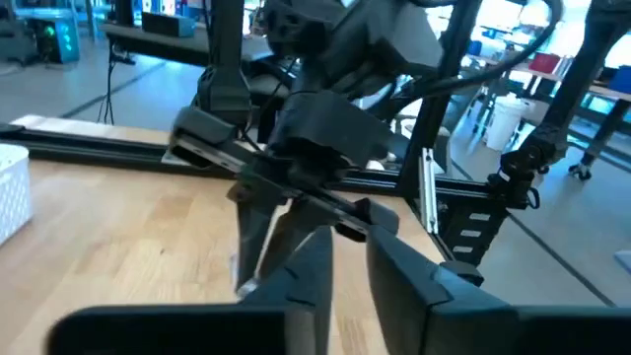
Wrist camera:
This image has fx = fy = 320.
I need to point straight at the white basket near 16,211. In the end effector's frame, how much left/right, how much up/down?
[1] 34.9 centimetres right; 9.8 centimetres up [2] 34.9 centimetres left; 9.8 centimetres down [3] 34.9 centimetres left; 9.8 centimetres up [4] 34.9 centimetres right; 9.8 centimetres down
2

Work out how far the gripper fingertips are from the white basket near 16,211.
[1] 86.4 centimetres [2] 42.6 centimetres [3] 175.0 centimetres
2

